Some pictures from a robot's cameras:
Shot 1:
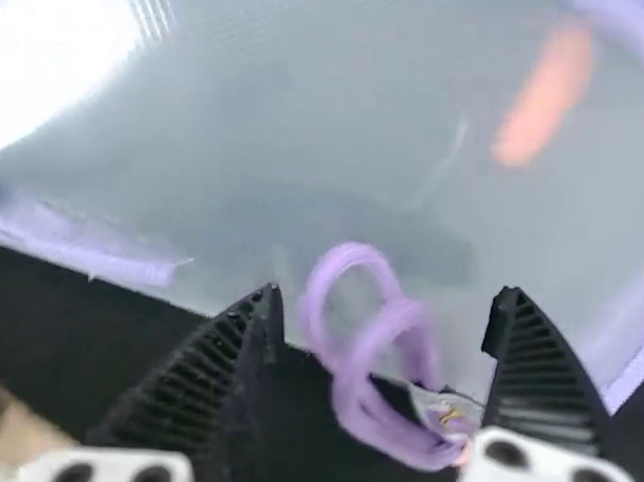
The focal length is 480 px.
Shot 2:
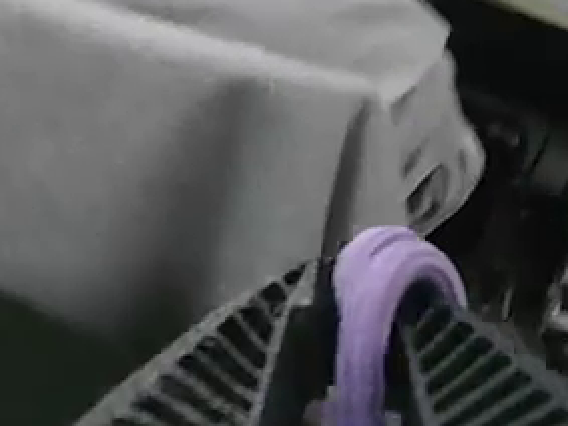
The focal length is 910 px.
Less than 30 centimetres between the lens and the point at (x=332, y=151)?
No.

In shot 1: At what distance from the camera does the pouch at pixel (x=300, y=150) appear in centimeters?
16

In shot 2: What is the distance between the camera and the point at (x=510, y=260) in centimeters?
213

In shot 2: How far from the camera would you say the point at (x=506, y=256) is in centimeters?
212

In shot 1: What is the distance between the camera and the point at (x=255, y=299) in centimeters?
13

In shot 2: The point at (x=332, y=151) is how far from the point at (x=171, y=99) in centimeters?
11

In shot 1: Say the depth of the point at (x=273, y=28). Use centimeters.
14

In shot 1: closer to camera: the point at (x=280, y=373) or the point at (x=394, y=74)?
point at (x=394, y=74)

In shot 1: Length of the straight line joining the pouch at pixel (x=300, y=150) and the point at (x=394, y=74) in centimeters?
4

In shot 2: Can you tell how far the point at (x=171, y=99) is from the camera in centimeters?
59

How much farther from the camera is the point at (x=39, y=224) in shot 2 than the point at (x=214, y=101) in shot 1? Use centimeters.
52

